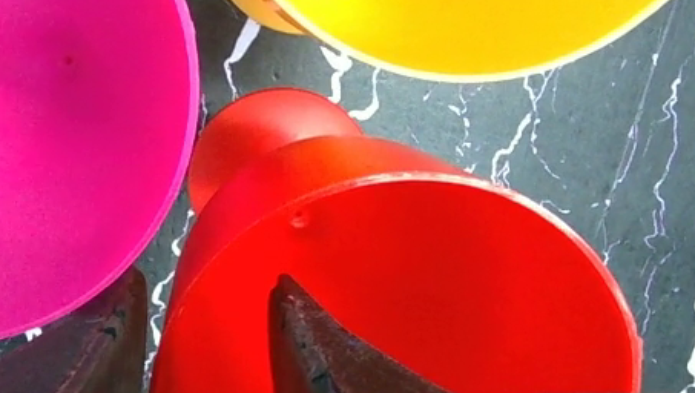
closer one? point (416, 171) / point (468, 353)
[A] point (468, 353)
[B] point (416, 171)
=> [B] point (416, 171)
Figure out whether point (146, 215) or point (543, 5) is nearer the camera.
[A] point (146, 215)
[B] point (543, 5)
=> [A] point (146, 215)
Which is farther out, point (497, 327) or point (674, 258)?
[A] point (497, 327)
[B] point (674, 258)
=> [B] point (674, 258)
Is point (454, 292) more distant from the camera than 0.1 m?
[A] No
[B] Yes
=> [B] Yes
